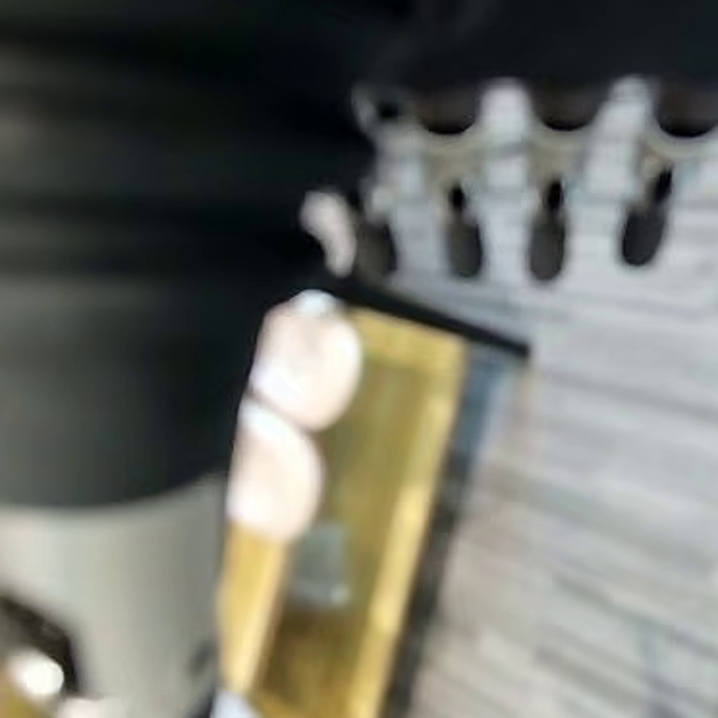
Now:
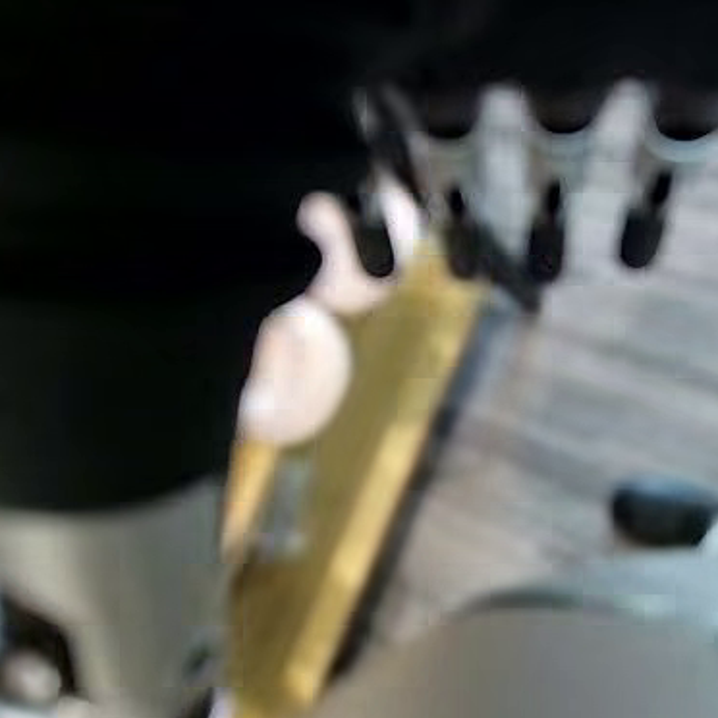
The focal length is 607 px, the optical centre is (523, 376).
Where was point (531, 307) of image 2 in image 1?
[523, 354]
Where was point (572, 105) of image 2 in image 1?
on the gripper
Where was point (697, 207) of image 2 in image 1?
hidden
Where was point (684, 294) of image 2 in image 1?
[656, 327]
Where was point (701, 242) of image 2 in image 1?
[668, 271]
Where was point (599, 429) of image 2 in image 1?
[594, 462]
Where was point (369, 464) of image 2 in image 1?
[389, 520]
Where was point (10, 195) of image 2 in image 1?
on the gripper
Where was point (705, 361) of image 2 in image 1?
[682, 388]
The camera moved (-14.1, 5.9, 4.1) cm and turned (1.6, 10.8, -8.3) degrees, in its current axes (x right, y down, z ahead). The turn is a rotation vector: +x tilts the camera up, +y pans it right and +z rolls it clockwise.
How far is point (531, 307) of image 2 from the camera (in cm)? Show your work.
Same point in image 1: (523, 354)
Lens distortion: small
With the camera's turn undone = (523, 354) rotated by (-1.6, -10.8, 8.3) degrees = (410, 363)
Disparity in x = 410 - 531 = -121 px
Pixels from centre = 410 - 523 = -113 px
Depth = (focal length * move right - pixels from centre * move ahead) / disparity = (607 * (-14.1) - (-113) * 4.1) / (-121) = (-8558.7 - (-463.3)) / (-121) = -8095.4 / (-121) = 66.9 cm
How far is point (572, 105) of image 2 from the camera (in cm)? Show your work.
Same point in image 1: it moves with the camera, so can't triangulate
Depth by eye ≈ 9.6 cm
